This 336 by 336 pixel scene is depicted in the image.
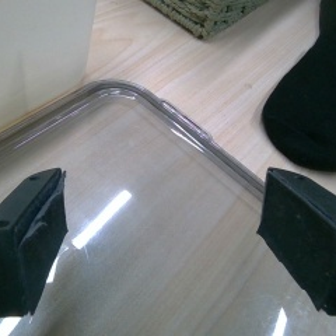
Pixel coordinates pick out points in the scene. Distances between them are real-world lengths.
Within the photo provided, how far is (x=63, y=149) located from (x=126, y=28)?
123mm

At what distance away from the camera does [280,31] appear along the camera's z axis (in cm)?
28.7

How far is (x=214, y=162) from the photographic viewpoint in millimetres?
183

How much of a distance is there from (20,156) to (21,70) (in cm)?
4.3

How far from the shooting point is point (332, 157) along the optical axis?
206 millimetres

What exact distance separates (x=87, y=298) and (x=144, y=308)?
0.082 feet

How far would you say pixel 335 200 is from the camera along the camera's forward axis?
0.082 m

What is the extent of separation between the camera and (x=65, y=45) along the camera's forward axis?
0.143 meters

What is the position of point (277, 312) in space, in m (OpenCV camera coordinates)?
(0.050, 0.067, 0.146)

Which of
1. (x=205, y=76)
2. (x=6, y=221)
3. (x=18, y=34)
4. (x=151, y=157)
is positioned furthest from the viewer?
(x=205, y=76)

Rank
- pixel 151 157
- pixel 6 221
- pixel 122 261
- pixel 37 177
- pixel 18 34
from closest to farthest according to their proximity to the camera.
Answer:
pixel 6 221 → pixel 37 177 → pixel 18 34 → pixel 122 261 → pixel 151 157

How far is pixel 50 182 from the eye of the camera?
8.5 centimetres

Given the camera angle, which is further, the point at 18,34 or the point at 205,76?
the point at 205,76

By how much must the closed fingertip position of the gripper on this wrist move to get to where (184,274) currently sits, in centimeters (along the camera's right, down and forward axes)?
(0.9, 4.3, 2.9)

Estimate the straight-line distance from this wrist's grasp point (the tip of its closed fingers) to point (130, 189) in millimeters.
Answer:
48

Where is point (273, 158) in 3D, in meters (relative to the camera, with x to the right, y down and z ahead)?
(0.066, -0.006, 0.199)

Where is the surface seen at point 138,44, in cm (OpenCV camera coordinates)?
(-2.3, -9.2, 22.4)

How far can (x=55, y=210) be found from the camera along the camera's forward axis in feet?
0.278

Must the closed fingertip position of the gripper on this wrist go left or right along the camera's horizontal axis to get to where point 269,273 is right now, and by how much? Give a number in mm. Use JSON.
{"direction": "right", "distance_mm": 52}

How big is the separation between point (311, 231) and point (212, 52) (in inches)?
7.64

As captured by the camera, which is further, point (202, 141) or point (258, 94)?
point (258, 94)

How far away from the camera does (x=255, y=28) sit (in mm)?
278

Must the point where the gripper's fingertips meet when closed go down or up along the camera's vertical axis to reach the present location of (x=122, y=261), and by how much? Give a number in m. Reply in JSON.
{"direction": "down", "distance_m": 0.036}

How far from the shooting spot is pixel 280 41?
277 millimetres

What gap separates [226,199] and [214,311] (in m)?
0.059

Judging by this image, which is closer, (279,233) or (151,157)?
(279,233)

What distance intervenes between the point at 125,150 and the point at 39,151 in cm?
4.6
